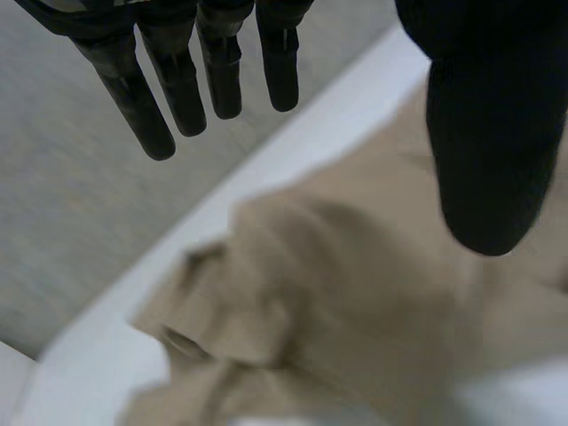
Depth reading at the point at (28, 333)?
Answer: approximately 63.1 centimeters
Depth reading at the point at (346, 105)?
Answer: approximately 66.3 centimeters
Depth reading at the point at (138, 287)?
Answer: approximately 60.0 centimeters
